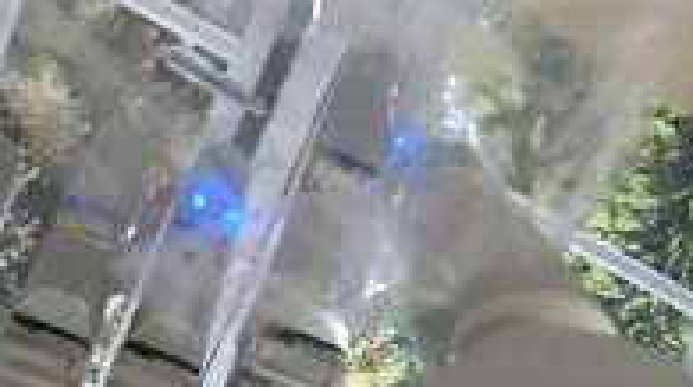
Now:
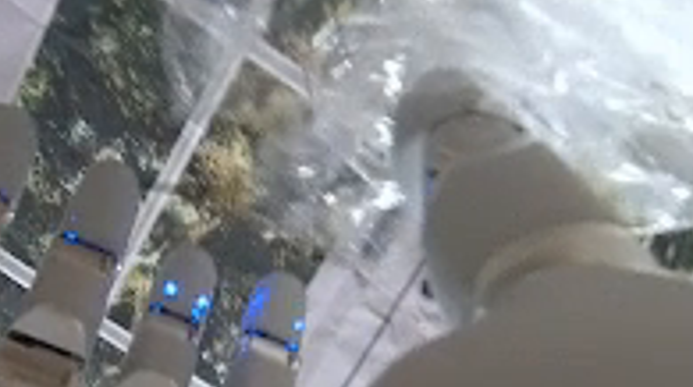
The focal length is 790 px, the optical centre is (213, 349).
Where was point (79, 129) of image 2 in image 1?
out of view
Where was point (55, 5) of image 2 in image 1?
out of view
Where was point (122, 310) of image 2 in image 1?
out of view
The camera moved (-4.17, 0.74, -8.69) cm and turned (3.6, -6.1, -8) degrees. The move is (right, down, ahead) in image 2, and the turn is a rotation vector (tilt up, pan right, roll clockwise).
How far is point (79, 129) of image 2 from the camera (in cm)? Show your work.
Match in image 1: out of view, so can't triangulate
Depth ≈ 52.5 cm
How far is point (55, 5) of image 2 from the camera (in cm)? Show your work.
Match in image 1: out of view, so can't triangulate
Depth ≈ 50.9 cm
